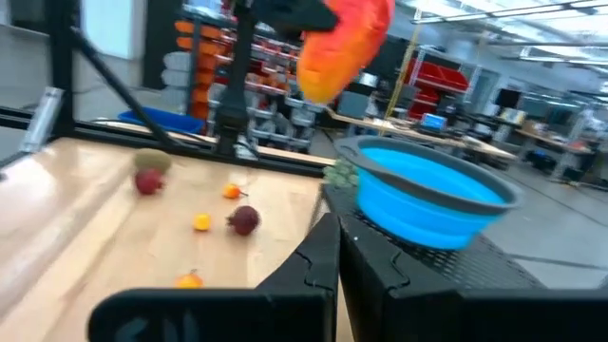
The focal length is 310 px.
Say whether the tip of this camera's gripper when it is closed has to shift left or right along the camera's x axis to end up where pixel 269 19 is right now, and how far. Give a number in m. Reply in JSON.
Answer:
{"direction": "left", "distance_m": 0.043}

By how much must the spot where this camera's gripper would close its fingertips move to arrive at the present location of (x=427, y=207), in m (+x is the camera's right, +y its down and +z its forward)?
(0.107, 0.014, 0.189)

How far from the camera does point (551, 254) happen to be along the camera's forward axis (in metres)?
2.981

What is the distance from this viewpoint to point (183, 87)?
2755 mm

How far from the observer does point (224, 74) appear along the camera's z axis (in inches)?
97.71

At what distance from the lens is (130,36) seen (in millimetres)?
4450

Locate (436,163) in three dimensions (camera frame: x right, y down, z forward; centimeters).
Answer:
(19.1, -1.5, 44.8)

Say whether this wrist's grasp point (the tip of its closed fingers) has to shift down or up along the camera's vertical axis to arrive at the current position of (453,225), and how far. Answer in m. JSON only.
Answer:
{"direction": "down", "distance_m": 0.033}

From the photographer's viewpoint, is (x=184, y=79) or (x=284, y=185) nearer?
(x=284, y=185)

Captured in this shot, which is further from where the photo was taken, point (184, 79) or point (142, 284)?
point (184, 79)

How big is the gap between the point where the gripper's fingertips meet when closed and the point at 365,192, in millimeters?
253

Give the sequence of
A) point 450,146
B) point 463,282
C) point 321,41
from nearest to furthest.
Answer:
point 321,41
point 463,282
point 450,146

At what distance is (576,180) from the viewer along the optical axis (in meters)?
5.446

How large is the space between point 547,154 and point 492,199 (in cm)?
657.4

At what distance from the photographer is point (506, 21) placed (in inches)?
197.08

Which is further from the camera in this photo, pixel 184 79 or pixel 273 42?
pixel 184 79

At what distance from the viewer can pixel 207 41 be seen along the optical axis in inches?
102.53

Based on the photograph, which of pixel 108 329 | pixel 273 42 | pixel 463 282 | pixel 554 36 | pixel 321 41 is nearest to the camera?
pixel 108 329

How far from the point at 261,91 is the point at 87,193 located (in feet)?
6.574

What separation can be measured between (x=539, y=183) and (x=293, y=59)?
5.357m

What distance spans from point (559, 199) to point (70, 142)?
20.741 ft

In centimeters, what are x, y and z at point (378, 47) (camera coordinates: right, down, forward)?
(6.4, -11.1, 26.8)

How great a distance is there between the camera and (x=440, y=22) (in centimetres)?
520.4

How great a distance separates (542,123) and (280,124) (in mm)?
5114

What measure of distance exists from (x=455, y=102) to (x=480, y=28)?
138.3 centimetres

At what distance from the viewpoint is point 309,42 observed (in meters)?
0.264

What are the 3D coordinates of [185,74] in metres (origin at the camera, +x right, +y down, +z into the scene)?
(-1.062, -0.881, 2.715)
